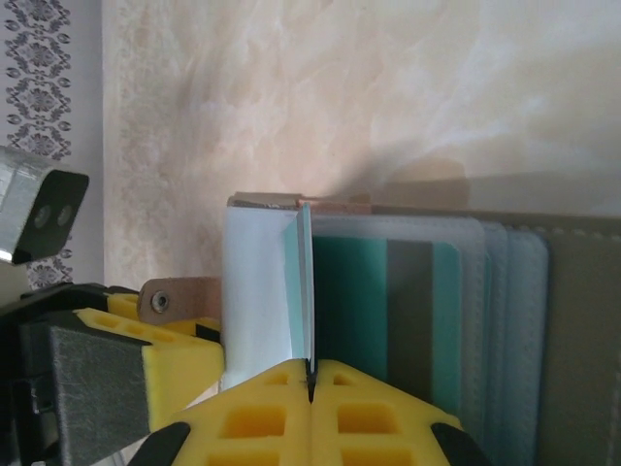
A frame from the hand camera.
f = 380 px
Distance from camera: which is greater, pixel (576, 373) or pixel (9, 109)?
The more distant is pixel (9, 109).

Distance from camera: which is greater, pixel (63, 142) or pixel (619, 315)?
The more distant is pixel (63, 142).

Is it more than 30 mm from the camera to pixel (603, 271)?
yes

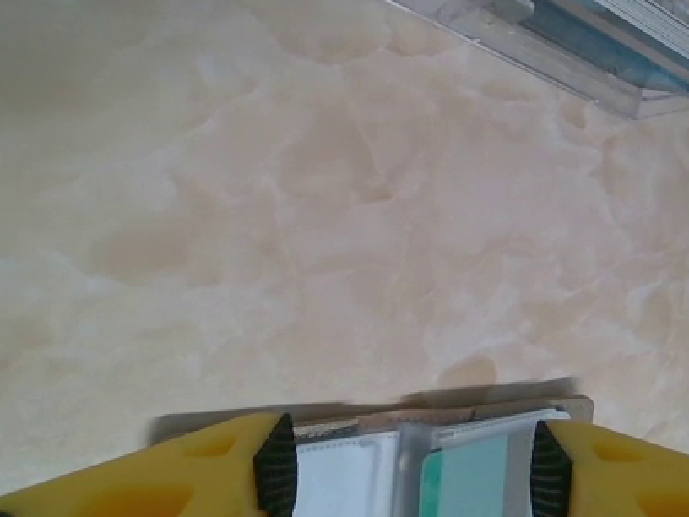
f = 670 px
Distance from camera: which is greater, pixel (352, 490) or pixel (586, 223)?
The more distant is pixel (586, 223).

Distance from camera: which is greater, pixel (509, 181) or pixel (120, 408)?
The more distant is pixel (509, 181).

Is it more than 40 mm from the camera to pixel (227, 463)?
yes

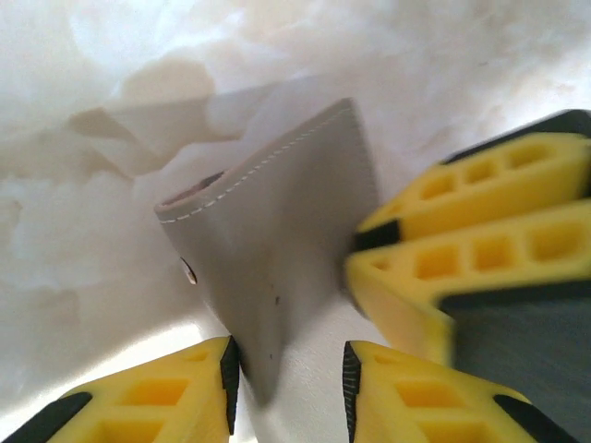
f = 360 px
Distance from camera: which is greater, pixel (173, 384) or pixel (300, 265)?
The more distant is pixel (300, 265).

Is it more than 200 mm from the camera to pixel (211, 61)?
no

